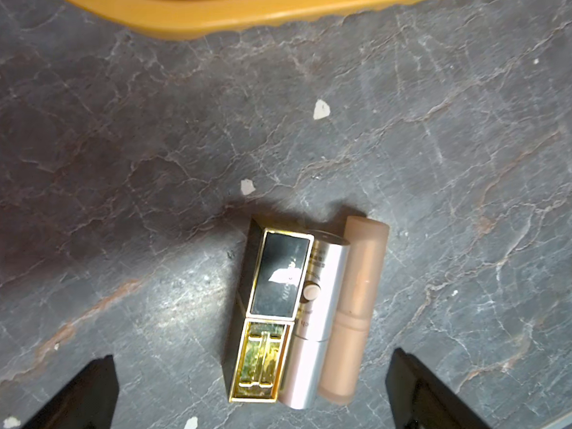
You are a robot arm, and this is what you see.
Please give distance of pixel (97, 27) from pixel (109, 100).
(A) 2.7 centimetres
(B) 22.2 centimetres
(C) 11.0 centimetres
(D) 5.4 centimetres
A
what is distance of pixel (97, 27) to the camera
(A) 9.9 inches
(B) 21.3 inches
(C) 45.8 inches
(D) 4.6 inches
D
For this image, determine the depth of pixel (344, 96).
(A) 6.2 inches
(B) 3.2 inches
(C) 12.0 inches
A
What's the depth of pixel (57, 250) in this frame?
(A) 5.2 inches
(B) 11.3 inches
A
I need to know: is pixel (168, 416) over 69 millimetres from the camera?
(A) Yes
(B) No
A
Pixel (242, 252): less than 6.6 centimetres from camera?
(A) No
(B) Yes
A
